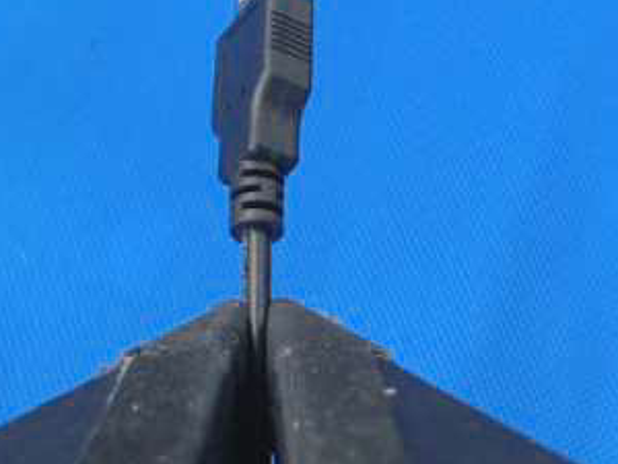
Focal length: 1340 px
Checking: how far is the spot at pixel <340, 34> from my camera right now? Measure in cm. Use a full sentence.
The camera is separated from the spot at pixel <340, 34> by 29.8 centimeters.
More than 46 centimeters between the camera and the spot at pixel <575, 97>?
no
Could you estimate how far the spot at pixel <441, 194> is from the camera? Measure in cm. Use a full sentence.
The camera is separated from the spot at pixel <441, 194> by 27.9 centimeters.
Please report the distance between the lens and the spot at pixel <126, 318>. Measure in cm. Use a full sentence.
The spot at pixel <126, 318> sits 26.7 centimeters from the camera.
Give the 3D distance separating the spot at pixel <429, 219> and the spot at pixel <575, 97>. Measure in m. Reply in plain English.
Straight-line distance, the spot at pixel <429, 219> to the spot at pixel <575, 97>: 0.045 meters.
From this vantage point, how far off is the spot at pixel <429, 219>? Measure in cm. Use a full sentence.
Looking through the camera, the spot at pixel <429, 219> is about 27.6 centimeters away.
